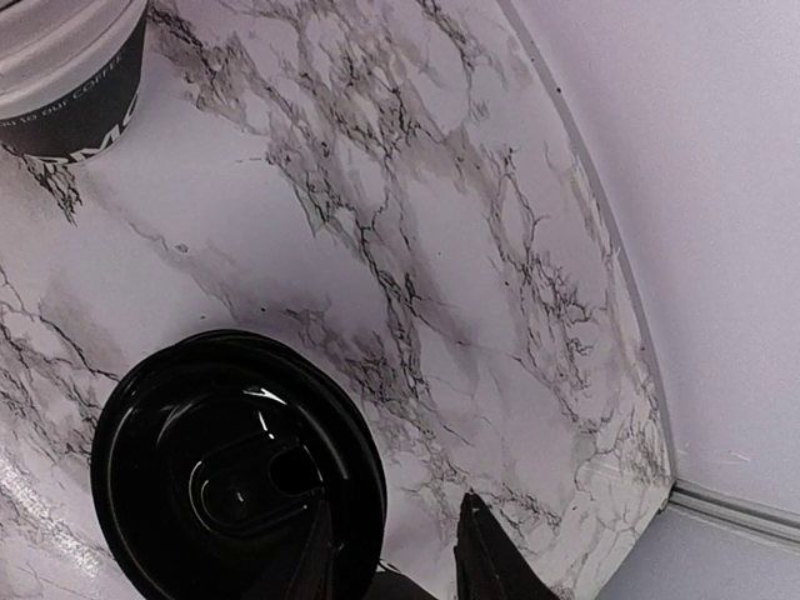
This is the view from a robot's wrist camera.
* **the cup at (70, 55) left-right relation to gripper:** left
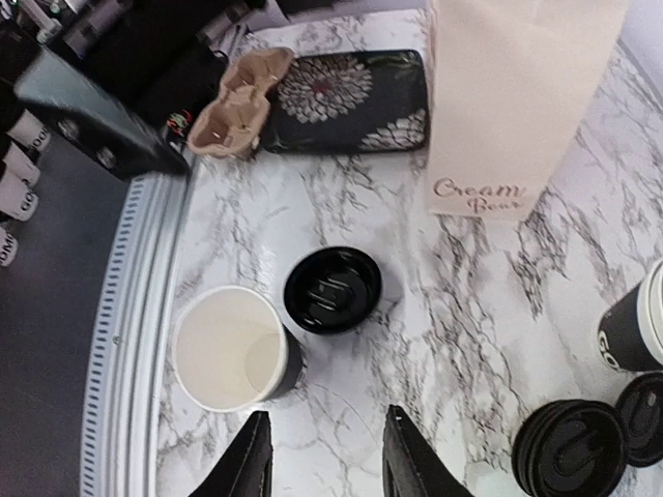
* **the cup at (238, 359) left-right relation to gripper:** left
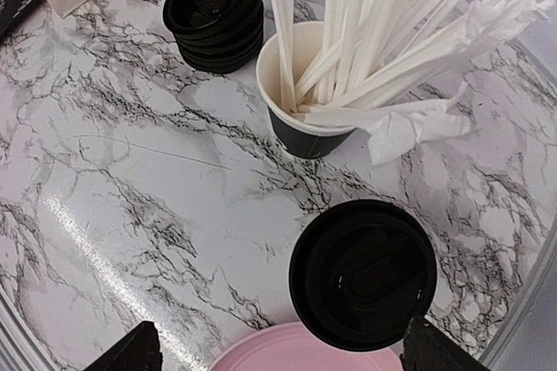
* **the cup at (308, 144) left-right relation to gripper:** right
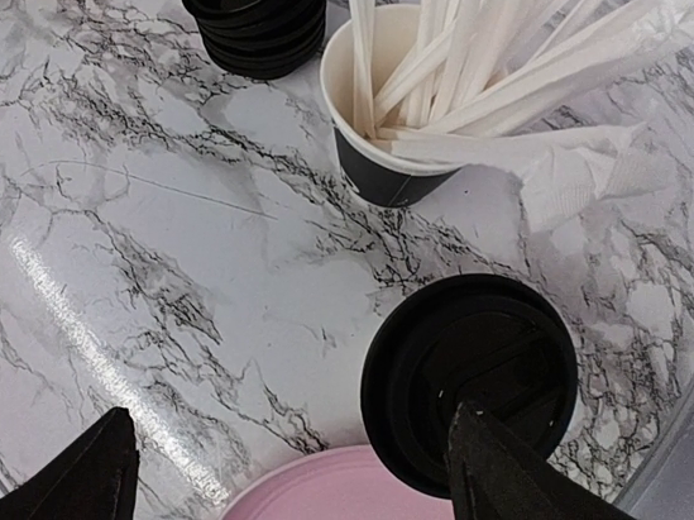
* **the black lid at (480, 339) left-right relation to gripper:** right
